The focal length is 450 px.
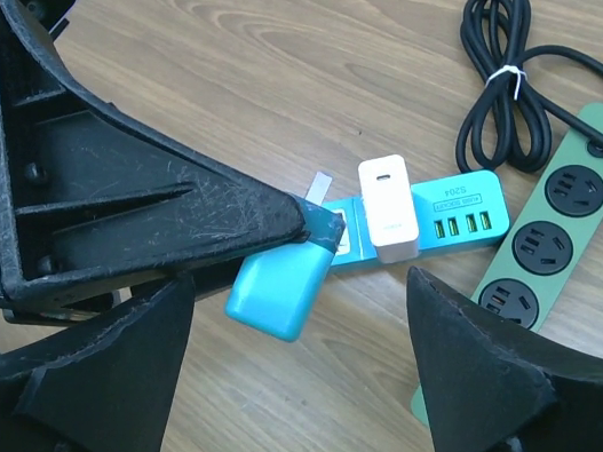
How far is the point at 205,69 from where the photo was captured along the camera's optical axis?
0.44m

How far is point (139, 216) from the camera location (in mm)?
137

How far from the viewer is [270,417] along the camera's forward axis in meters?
0.34

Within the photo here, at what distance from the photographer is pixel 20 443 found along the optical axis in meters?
0.07

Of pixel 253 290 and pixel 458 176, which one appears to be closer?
pixel 253 290

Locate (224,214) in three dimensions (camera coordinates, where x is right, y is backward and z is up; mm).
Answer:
(-23, -137, 3)

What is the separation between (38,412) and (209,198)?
7.9 cm

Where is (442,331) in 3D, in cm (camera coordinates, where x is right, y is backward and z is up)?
(3.4, -10.8, -2.5)

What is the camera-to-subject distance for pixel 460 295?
117 millimetres

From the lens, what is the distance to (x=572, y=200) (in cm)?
28.9

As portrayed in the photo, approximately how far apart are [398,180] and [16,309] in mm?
204

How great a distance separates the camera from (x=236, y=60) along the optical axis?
43.4cm

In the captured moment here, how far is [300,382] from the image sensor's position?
0.34m

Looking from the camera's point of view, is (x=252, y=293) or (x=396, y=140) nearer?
(x=252, y=293)

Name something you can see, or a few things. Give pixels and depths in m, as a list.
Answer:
- green power strip (553,232): 0.288 m
- white charger (387,206): 0.267 m
- cyan power strip (450,212): 0.311 m
- desk (233,48): 0.438 m

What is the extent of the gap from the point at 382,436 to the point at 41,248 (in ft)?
0.88

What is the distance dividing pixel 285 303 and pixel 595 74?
0.33 m

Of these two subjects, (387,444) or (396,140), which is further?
(396,140)
